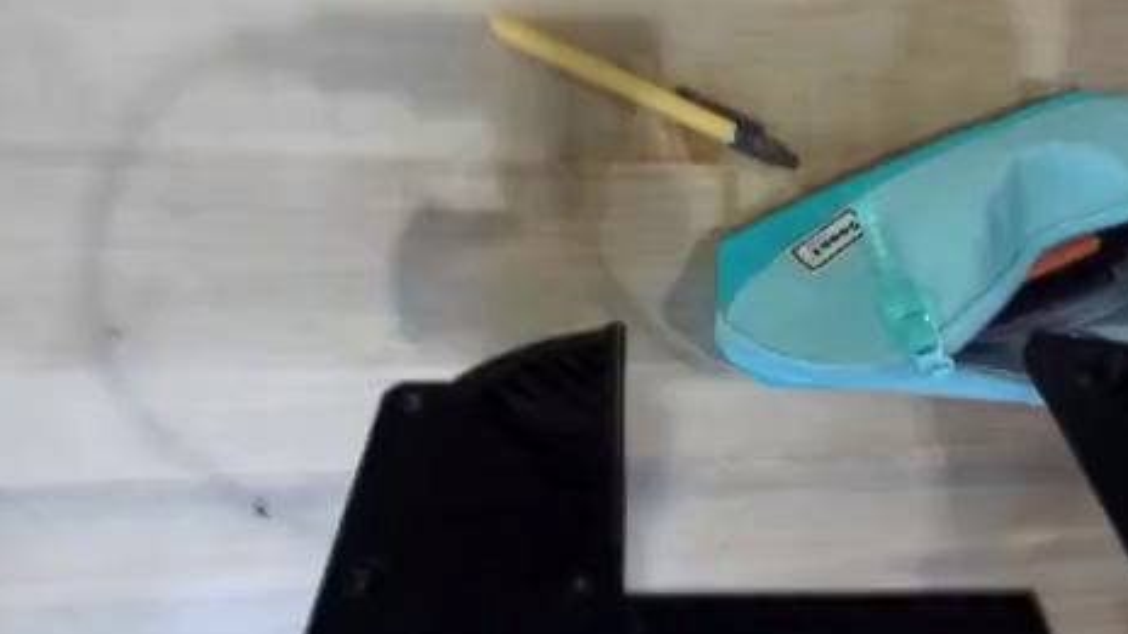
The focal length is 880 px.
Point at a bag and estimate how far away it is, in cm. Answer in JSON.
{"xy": [883, 297], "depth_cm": 33.7}
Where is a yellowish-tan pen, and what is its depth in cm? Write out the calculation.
Location: (681, 105)
Opposite edges: (491, 21), (795, 157)
Apparent span = √((795 - 491)² + (157 - 21)²) = 333 px
Physical span ≈ 14.5 cm
Distance = focal length × physical span / apparent span = 880 × 14.5 / 333 = 38.3 cm
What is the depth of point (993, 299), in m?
0.337
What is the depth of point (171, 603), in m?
0.374
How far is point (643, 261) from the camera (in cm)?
39.6
